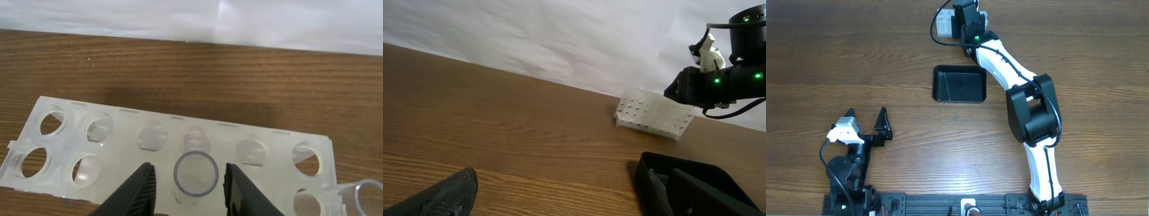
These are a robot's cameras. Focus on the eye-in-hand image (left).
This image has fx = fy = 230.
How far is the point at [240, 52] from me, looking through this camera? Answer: About 0.272 m
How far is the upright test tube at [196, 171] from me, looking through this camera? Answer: About 0.124 m
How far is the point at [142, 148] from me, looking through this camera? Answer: About 0.128 m
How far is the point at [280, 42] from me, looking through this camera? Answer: About 0.267 m
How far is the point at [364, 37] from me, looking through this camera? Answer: About 0.251 m
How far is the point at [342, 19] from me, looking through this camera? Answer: About 0.232 m
